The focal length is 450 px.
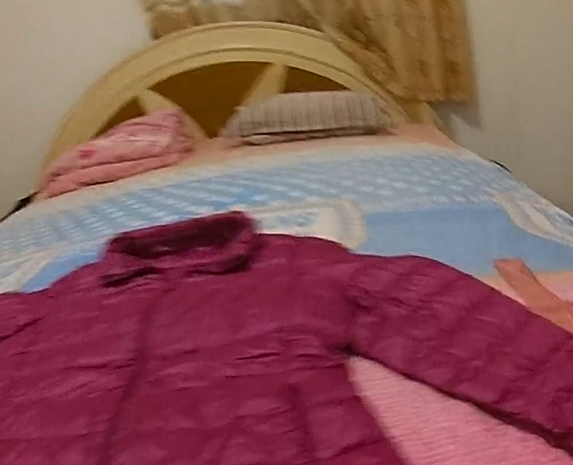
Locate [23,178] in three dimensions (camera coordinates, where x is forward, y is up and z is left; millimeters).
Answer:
(2056, 361, 1349)

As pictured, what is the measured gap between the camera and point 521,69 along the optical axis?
178.2 centimetres

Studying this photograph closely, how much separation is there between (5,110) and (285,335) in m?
2.27

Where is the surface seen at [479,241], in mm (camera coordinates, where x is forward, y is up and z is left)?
(591, -2, -269)

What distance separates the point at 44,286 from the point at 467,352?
630 mm

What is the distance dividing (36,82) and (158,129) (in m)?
0.81

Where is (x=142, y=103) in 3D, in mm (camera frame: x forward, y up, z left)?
(1906, 611, 632)

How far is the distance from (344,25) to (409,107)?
1.490 feet

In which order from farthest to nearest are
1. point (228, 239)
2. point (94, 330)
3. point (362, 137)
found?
1. point (362, 137)
2. point (228, 239)
3. point (94, 330)

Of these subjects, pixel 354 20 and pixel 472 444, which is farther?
pixel 354 20

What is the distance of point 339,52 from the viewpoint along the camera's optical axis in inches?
70.78

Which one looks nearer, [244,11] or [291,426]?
[291,426]

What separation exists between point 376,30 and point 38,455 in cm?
191.5

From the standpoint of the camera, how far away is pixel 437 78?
1777 mm

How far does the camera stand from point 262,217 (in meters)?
0.79

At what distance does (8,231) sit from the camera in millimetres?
1173

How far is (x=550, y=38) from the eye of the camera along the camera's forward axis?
66.80 inches

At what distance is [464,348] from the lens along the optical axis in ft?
1.12

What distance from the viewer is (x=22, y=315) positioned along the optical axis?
49.0 centimetres

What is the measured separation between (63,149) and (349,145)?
1.39m

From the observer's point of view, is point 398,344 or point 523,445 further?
point 398,344

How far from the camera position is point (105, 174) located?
59.55 inches

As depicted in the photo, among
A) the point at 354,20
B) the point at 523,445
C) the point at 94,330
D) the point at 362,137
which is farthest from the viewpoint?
the point at 354,20
